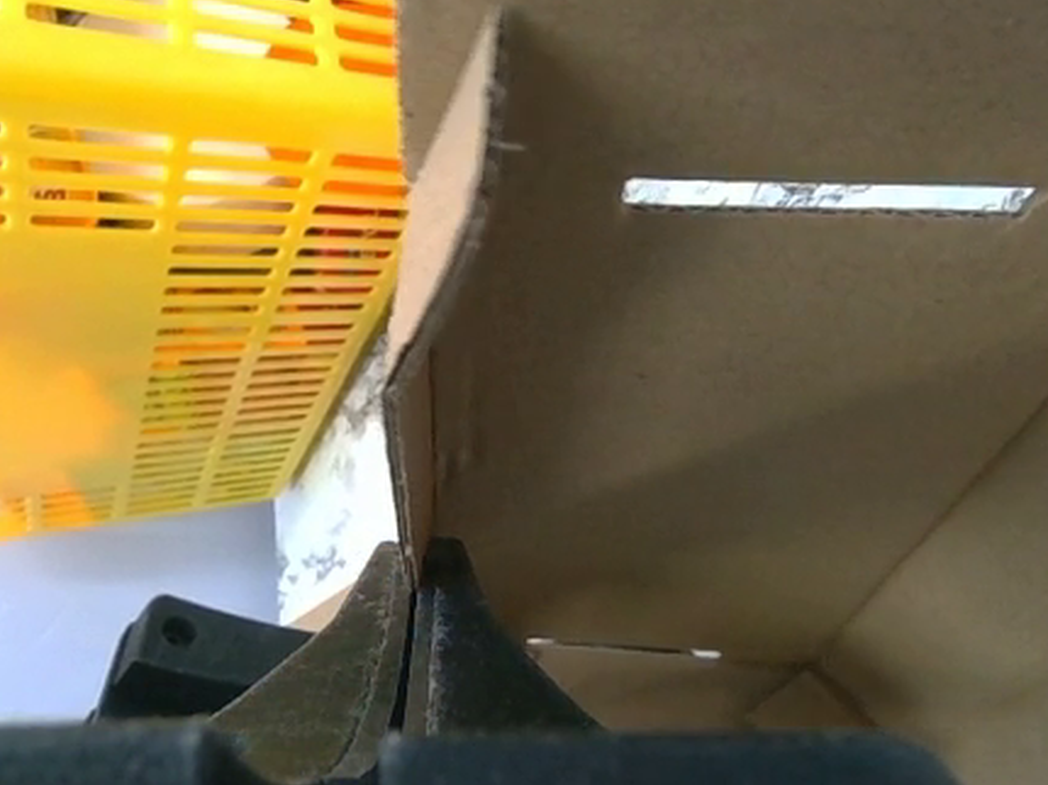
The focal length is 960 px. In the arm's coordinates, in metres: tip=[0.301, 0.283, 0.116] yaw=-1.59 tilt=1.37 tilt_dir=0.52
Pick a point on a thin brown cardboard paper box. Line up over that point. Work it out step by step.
Thin brown cardboard paper box: pixel (890, 457)
Spot straight below the gripper: (726, 561)
Gap right in the image ≈ 0.029 m
Gap up in the image ≈ 0.016 m
Image right, in the arm's axes = (cos(yaw), sin(yaw)) = (cos(-1.59), sin(-1.59)) = (-0.019, -1.000)
Image up, in the arm's axes = (-sin(yaw), cos(yaw)) = (1.000, -0.019)
Move = gap right × image right + gap up × image up = 0.029 × (-0.019, -1.000) + 0.016 × (1.000, -0.019) = (0.015, -0.029) m
Goal = tip + move = (0.301, 0.283) + (0.015, -0.029) = (0.316, 0.254) m
Length of the move = √(0.015² + (-0.029)²) = 0.033 m
Lined up to begin with (within 0.02 m)? 0.033 ≥ 0.02, so no
